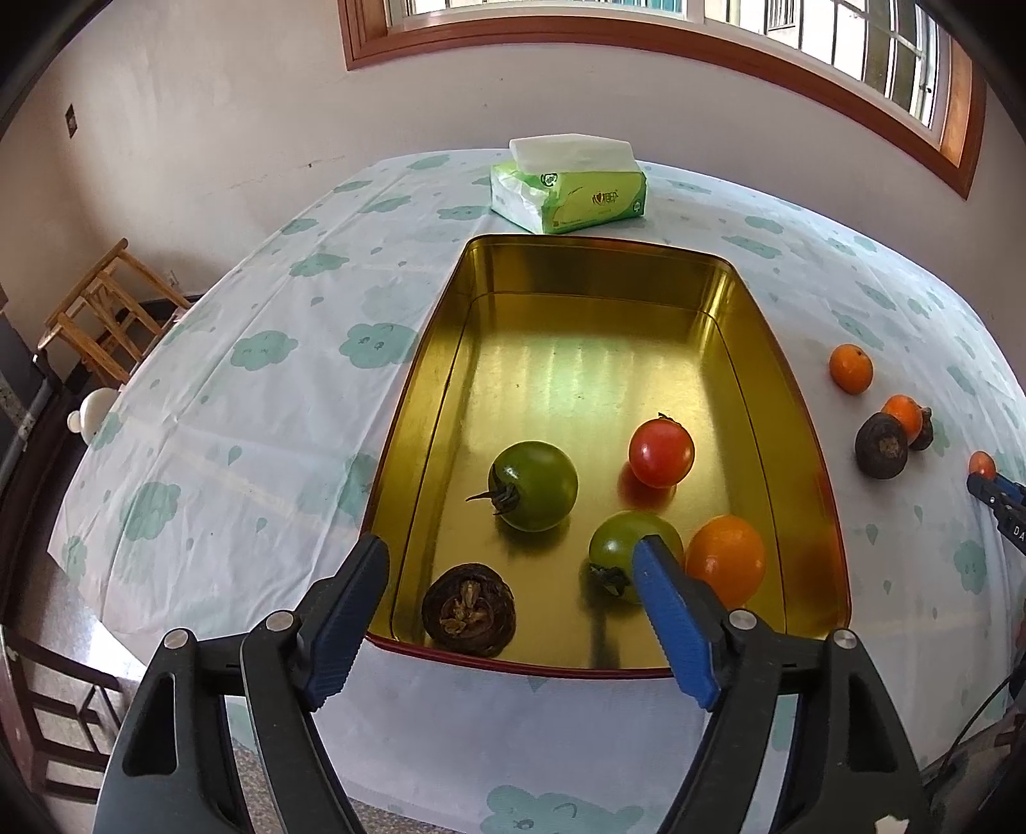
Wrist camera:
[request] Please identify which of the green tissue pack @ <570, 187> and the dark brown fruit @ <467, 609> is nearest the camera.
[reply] The dark brown fruit.
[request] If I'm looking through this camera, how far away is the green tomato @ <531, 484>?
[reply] 14.9 centimeters.
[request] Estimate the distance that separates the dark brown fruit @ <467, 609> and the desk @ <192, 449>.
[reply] 22.1 centimeters.
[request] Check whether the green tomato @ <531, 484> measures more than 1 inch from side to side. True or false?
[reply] True.
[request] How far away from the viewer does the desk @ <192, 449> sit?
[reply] 20.4 centimeters.
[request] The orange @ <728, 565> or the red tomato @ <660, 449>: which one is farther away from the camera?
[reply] The red tomato.
